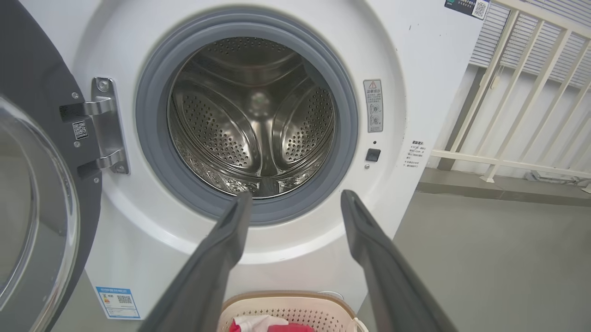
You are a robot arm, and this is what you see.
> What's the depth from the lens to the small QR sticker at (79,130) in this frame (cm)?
26.0cm
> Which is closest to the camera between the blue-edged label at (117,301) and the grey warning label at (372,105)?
The grey warning label
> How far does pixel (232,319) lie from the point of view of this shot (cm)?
43.4cm
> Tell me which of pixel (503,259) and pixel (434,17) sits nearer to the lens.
Pixel (434,17)
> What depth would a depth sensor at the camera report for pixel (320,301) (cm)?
47.6cm
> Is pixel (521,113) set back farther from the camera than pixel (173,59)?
Yes
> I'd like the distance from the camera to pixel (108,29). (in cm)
26.2cm
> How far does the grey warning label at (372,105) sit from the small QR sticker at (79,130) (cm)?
39.0cm
